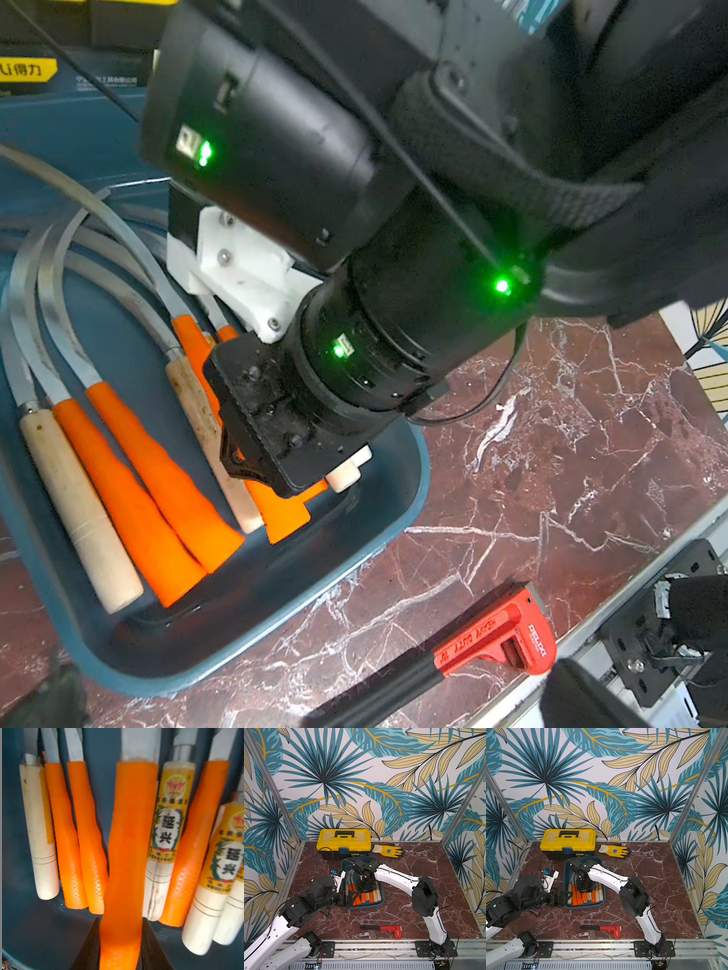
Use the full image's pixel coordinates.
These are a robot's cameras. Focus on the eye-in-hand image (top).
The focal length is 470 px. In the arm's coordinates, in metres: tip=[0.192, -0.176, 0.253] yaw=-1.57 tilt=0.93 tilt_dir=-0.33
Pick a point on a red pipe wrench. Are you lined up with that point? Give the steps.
Red pipe wrench: at (443, 657)
Spot straight below the gripper: (171, 642)
Error right in the image: about 0.203 m
Error up in the image: about -0.013 m
Image right, in the arm's axes = (cos(yaw), sin(yaw)) = (cos(-1.57), sin(-1.57)) = (0.001, -1.000)
Image up, in the arm's axes = (-sin(yaw), cos(yaw)) = (1.000, 0.001)
Move = error right * image right + error up * image up = 0.203 * (0.001, -1.000) + (-0.013) * (1.000, 0.001) = (-0.013, -0.203) m
New position = tip + move = (0.192, -0.176) + (-0.013, -0.203) = (0.179, -0.379) m
Distance to move = sqrt((-0.013)^2 + (-0.203)^2) = 0.203 m
Lined up (within 0.02 m)? 0.203 >= 0.02, so no
